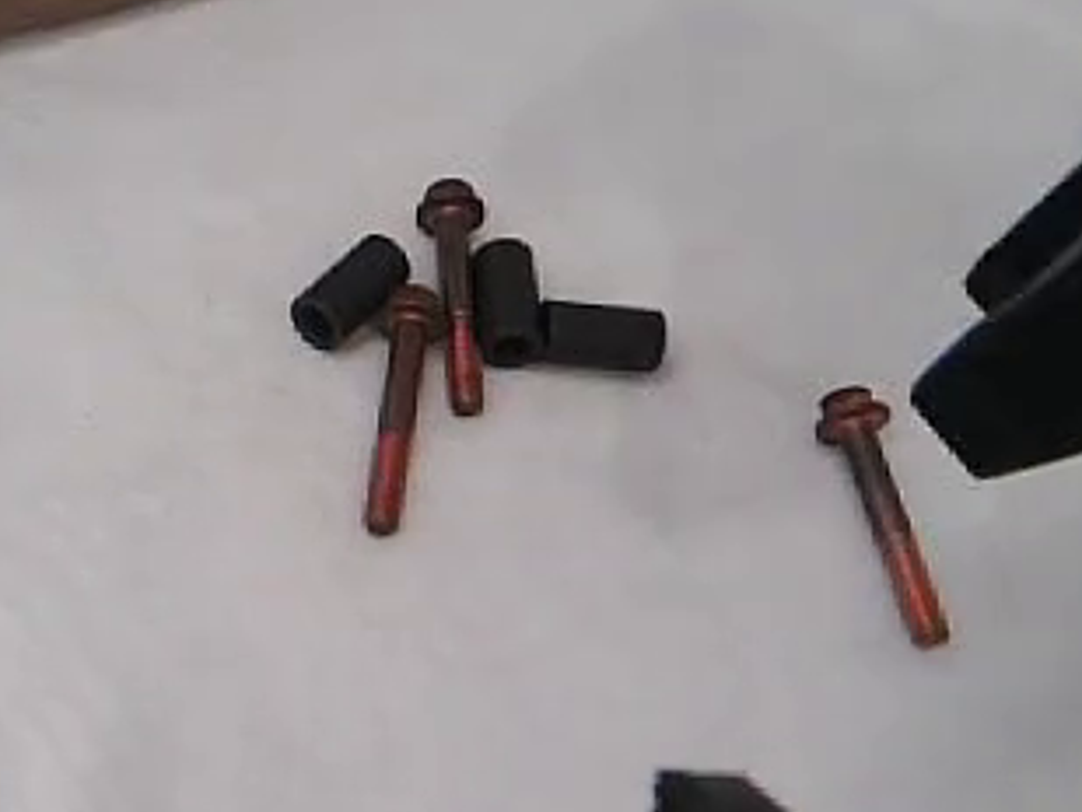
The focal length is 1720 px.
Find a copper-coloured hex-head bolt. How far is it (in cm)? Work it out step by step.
Position in the image: (849, 414)
Endpoints: (843, 391), (912, 637)
Size in the image = sqrt((912 - 843)**2 + (637 - 391)**2) = 255 px
Actual size ~ 6.7 cm
Depth = focal length * actual size / size in the image = 1720 * 6.7 / 255 = 45.2 cm
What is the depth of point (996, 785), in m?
0.42
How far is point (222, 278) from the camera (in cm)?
47.2
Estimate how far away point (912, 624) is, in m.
0.43
